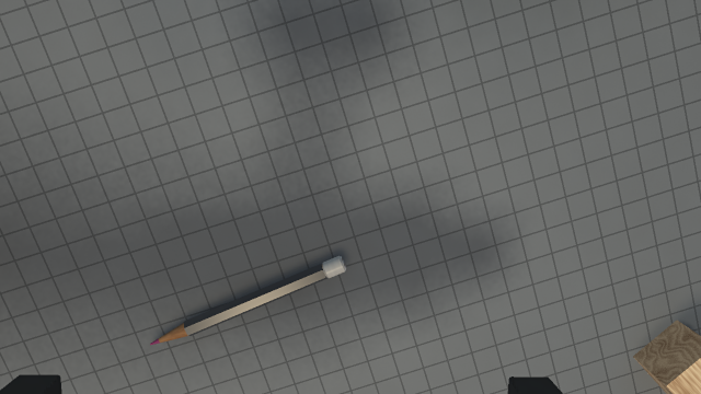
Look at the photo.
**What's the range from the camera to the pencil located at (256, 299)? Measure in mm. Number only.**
296

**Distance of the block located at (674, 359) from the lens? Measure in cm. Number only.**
30.3

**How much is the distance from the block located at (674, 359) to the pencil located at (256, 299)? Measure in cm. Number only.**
22.2

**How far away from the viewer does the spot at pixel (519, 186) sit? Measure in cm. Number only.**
30.0

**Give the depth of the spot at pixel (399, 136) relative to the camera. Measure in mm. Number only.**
291

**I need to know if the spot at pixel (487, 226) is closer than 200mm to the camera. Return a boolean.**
False

